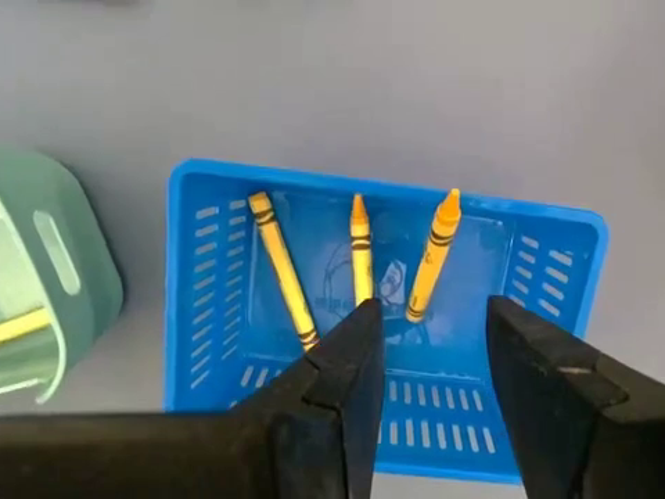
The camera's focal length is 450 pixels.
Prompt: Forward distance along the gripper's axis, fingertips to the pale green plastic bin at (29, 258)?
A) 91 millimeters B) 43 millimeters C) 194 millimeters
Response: B

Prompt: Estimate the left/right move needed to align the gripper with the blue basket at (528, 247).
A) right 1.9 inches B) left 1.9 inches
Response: A

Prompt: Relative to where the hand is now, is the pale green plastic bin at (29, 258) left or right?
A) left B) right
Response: A

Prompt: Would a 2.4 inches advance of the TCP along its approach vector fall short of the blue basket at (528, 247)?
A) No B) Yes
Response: B

